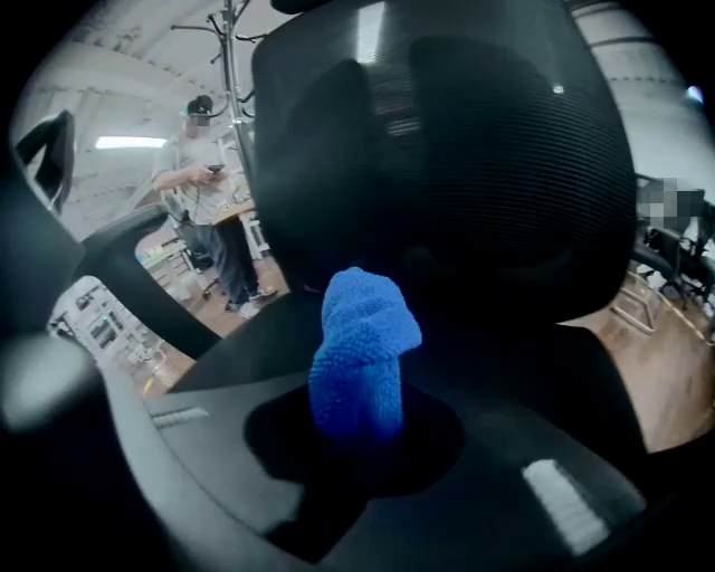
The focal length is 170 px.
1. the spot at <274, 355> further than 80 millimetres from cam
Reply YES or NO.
YES
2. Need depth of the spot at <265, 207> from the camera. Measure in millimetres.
211 millimetres
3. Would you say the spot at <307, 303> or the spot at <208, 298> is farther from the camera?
the spot at <208, 298>
